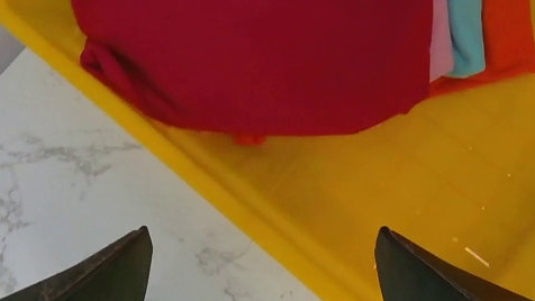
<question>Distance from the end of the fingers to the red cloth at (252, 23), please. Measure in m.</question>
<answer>~0.138 metres</answer>
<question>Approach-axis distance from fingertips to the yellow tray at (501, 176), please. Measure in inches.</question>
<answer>~3.6 inches</answer>
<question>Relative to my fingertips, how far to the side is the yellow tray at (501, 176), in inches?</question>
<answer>Right 5.7 inches</answer>
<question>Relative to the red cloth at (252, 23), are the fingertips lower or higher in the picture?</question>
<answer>Lower</answer>
